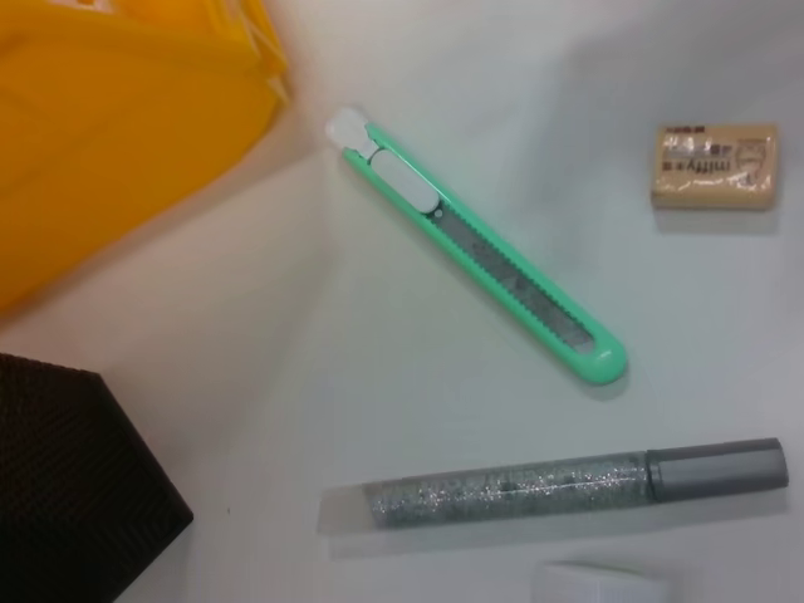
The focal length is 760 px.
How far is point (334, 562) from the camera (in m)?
0.240
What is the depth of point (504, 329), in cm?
23.8
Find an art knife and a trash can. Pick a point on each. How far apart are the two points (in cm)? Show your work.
Art knife: at (483, 277), depth ≈ 23.6 cm
Trash can: at (114, 114), depth ≈ 23.5 cm
Offset across the image ≈ 12.3 cm
Depth offset = 23.6 - 23.5 = 0.1 cm
Distance = √(offset across the image² + depth offset²) = √(12.3² + 0.1²) = 12.3 cm
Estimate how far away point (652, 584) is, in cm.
20.5
